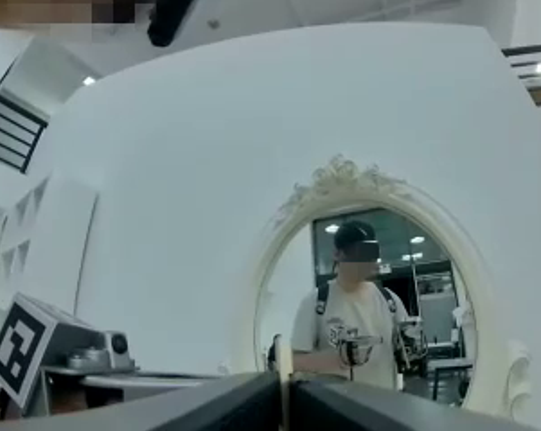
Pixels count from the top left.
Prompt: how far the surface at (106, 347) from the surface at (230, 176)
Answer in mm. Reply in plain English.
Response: The vector from the surface at (106, 347) to the surface at (230, 176) has a length of 647mm.

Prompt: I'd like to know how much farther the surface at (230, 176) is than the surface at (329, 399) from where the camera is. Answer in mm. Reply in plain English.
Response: Behind the surface at (329, 399), at a greater camera distance, sits the surface at (230, 176), by 714mm.

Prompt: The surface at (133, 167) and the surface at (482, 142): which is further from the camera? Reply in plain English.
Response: In terms of distance to the camera, between the surface at (133, 167) and the surface at (482, 142) the larger belongs to the surface at (133, 167).

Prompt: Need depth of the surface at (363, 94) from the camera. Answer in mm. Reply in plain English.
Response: Seen from the camera, the surface at (363, 94) lies at a depth of 672mm.

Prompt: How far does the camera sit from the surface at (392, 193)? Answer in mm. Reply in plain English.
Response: By my estimate, the surface at (392, 193) is 518mm from the camera.

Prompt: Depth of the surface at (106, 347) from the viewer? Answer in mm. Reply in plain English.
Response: The estimated depth of the surface at (106, 347) from the camera is 186mm.

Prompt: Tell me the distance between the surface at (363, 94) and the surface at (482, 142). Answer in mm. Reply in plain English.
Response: Between the surface at (363, 94) and the surface at (482, 142), the distance is 323mm.

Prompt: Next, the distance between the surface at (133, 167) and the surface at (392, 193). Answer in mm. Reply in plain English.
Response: The vector from the surface at (133, 167) to the surface at (392, 193) has a length of 1069mm.

